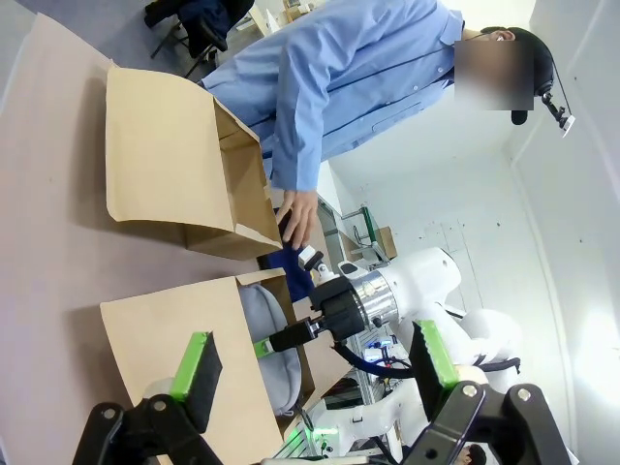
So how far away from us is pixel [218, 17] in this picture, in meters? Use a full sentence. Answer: In camera coordinates, pixel [218, 17] has a depth of 1.911 m.
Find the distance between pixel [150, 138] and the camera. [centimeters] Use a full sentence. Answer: From where the picture was taken, pixel [150, 138] is about 38.4 cm away.
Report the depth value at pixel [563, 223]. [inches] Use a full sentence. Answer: Seen from the camera, pixel [563, 223] lies at a depth of 109.5 in.
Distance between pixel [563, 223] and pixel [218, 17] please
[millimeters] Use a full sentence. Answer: The actual distance between pixel [563, 223] and pixel [218, 17] is close to 3417 mm.
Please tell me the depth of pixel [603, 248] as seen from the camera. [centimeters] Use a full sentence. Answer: The range from the camera to pixel [603, 248] is 223.9 cm.
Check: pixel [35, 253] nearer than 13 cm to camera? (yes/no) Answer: No
